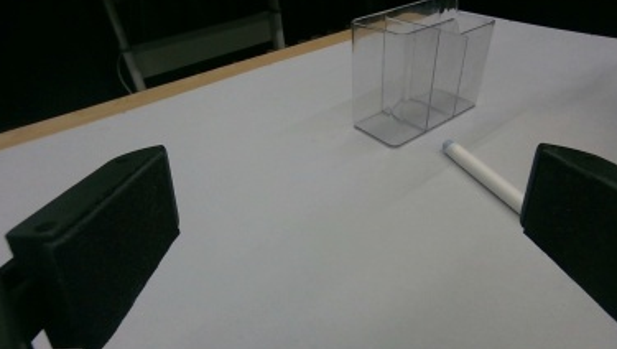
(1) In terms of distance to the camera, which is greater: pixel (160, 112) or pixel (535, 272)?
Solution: pixel (160, 112)
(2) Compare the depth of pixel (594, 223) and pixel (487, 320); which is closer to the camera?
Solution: pixel (594, 223)
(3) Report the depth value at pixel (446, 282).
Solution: 20.8 cm
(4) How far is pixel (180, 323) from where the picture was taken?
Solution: 20.5 cm
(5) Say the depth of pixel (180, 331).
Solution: 20.1 cm
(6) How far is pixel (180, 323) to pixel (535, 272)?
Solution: 21.0 cm
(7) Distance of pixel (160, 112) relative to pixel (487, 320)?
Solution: 39.6 cm
